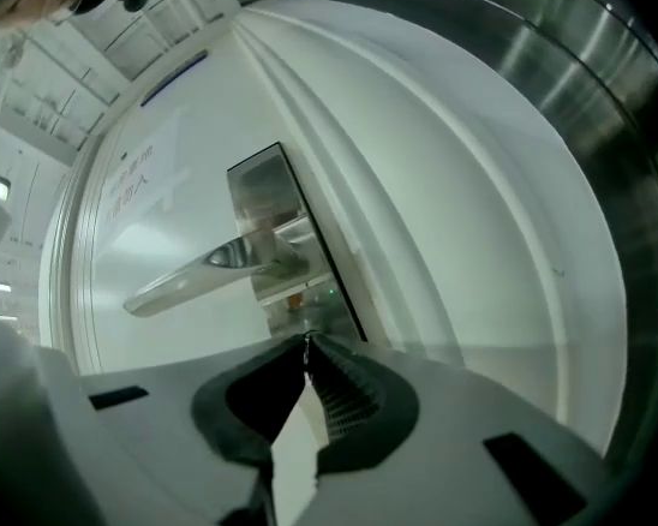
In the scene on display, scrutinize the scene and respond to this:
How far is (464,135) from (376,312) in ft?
0.46

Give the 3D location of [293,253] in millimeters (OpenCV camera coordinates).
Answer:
(-28, -7, 139)

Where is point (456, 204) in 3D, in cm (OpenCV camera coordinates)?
(7.5, -3.3, 9.2)

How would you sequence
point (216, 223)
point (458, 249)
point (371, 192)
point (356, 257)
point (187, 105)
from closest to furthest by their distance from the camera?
point (458, 249) → point (371, 192) → point (356, 257) → point (216, 223) → point (187, 105)

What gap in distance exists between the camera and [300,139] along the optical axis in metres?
0.15

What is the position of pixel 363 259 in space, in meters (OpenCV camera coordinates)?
(0.022, -0.002, 0.117)

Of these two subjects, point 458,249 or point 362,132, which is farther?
point 362,132

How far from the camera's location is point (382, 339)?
0.428ft

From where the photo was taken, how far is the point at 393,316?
10.8 centimetres

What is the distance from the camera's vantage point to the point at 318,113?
0.13 meters

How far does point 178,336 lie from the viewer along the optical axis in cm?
15.7

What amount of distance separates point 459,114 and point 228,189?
0.22 metres

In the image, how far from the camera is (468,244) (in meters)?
0.09

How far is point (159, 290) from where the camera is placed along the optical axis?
93mm

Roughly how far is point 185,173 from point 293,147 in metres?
0.16

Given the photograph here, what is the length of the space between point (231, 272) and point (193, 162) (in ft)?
0.69

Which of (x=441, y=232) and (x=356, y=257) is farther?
(x=356, y=257)

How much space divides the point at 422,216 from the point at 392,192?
0.02 metres

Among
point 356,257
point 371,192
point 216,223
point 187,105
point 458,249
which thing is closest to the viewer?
point 458,249

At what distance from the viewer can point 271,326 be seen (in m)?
0.14

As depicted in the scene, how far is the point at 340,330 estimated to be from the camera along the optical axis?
0.419ft
